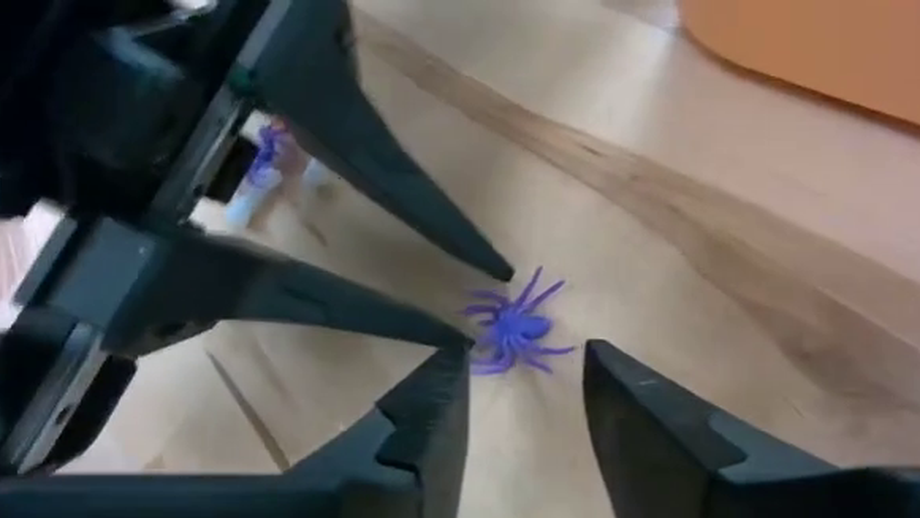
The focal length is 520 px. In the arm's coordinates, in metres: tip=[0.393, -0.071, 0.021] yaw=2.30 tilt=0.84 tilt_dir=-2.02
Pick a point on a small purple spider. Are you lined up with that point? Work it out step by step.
Small purple spider: pixel (518, 327)
Going straight down, the gripper lands at: (567, 390)
Gap right in the image ≈ -0.013 m
Gap up in the image ≈ 0.018 m
Image right, in the arm's axes = (cos(yaw), sin(yaw)) = (cos(2.30), sin(2.30)) = (-0.666, 0.746)
Image up, in the arm's axes = (-sin(yaw), cos(yaw)) = (-0.746, -0.666)
Move = gap right * image right + gap up * image up = -0.013 * (-0.666, 0.746) + 0.018 * (-0.746, -0.666) = (-0.005, -0.022) m
Target = tip + move = (0.393, -0.071) + (-0.005, -0.022) = (0.388, -0.093) m
Distance to move = sqrt((-0.005)^2 + (-0.022)^2) = 0.023 m
Lined up (within 0.02 m)? 0.023 >= 0.02, so no
